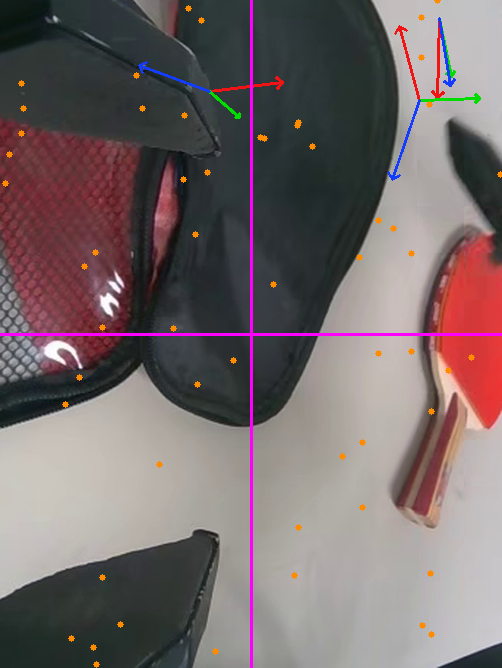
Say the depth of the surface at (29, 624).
7.8 cm
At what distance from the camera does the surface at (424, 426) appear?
43.8 cm
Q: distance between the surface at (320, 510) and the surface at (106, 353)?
18.3 cm
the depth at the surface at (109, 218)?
23.2 cm
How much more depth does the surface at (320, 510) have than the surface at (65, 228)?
13.5 cm
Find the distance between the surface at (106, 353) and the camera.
24.2 cm
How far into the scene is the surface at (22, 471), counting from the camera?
22.6 cm
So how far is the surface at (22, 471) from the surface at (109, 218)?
10.5 cm
